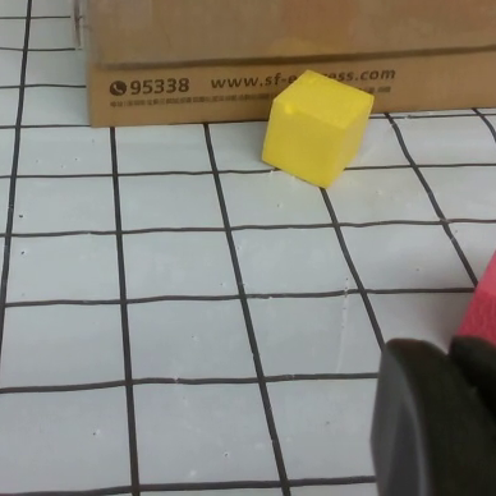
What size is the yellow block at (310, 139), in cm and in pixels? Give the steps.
Actual size ≈ 4.9 cm
Endpoints: (296, 176), (334, 80)
Size in pixels = √((334 - 296)² + (176 - 80)²) = 103 px
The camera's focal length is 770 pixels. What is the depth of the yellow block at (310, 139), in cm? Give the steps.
Distance from the camera = focal length × actual size / size in pixels = 770 × 4.9 / 103 = 36.6 cm
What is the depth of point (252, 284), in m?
0.322
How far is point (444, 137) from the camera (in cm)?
40.2
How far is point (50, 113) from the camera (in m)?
0.414
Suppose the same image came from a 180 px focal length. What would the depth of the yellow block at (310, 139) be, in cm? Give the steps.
Distance from the camera = focal length × actual size / size in pixels = 180 × 4.9 / 103 = 8.6 cm
